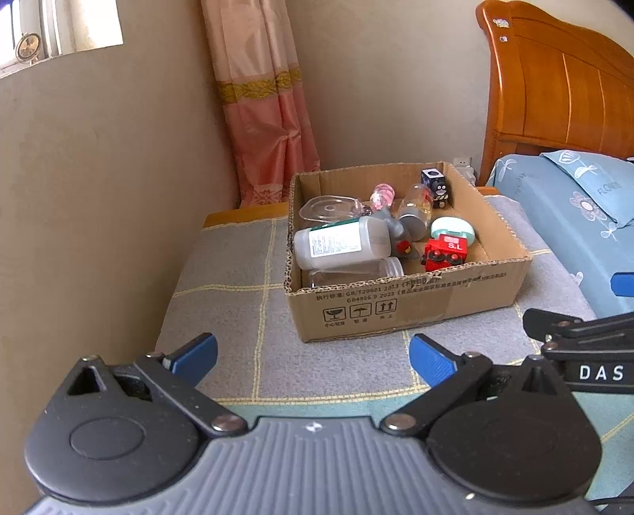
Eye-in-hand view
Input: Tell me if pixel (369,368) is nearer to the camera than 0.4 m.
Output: yep
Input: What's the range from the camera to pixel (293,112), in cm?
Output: 70.8 cm
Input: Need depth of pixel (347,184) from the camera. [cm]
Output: 44.0 cm
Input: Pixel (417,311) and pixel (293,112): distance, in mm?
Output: 646 mm
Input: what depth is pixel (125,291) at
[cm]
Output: 34.8 cm
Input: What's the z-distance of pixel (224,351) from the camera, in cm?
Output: 29.7 cm
